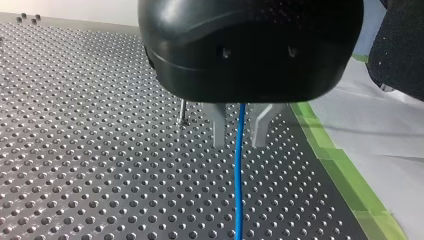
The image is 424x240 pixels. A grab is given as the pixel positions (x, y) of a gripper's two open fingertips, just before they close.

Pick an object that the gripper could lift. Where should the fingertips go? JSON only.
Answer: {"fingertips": [[217, 124], [260, 135]]}

